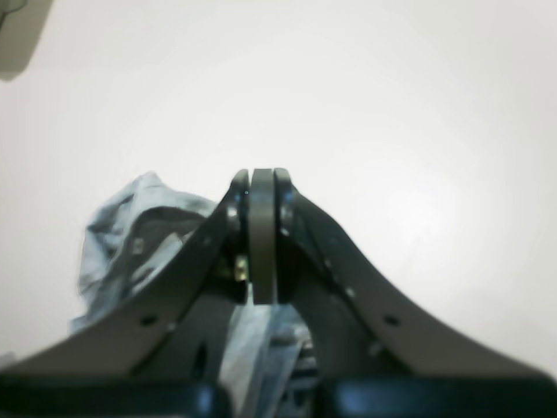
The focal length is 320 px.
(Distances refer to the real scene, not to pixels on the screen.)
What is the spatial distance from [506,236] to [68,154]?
0.412 meters

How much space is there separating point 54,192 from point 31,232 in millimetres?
50

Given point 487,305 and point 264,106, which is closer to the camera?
point 487,305

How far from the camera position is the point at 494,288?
0.649 feet

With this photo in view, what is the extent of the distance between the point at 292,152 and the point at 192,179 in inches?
3.80

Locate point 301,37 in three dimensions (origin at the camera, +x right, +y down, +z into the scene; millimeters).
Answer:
(21, -149, 276)

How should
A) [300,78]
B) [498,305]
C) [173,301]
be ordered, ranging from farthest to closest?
[300,78] > [498,305] > [173,301]

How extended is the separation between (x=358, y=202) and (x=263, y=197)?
156mm

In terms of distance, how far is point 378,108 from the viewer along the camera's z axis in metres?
0.243

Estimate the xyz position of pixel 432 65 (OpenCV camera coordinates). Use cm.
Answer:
(11.6, -10.7, 23.4)

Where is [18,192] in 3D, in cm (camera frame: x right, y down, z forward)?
(-29.2, -1.9, 36.6)

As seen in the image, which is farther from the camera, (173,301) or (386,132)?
(386,132)

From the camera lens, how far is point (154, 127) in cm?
31.8

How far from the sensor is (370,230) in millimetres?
231

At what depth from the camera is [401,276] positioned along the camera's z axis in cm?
21.9

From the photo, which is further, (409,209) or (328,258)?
(409,209)

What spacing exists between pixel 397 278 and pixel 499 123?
0.128 metres

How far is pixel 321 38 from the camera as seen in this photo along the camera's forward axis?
0.269 meters

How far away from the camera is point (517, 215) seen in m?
0.200

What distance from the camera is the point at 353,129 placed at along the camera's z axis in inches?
9.75

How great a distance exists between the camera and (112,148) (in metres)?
0.332

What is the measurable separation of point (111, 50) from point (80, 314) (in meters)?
0.280

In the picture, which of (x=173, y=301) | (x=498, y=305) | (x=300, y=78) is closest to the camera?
(x=173, y=301)
